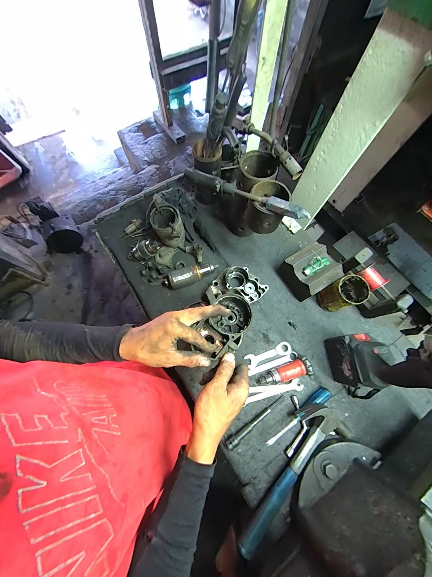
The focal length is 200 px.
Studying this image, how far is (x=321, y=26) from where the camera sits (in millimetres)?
1212

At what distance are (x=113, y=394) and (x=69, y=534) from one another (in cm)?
15.3

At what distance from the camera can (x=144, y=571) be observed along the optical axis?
220mm

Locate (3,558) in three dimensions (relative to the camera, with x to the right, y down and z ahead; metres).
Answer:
(-0.135, 0.171, 0.124)

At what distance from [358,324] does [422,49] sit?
1.878 feet

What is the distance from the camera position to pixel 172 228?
1.761 feet

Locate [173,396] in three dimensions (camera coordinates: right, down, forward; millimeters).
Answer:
(-104, 262, 476)

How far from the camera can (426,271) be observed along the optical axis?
108.7cm

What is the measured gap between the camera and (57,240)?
4.714 ft

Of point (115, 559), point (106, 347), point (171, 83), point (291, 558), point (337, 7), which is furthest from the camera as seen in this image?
point (171, 83)

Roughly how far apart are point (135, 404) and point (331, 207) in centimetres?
111.5

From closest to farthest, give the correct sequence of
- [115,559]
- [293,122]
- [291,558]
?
[115,559] < [291,558] < [293,122]

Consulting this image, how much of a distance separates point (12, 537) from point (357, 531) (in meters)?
0.48

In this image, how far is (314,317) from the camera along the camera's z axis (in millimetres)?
572

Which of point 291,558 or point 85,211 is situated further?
point 85,211

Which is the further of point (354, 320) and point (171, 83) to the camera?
point (171, 83)

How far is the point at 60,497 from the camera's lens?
0.17m

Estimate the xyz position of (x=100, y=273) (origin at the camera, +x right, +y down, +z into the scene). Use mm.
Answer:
(-892, -112, 1506)

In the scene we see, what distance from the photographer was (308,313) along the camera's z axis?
57.5cm

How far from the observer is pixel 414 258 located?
1.12 m

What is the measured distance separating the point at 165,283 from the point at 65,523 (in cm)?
47.0

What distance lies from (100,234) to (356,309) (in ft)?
2.80
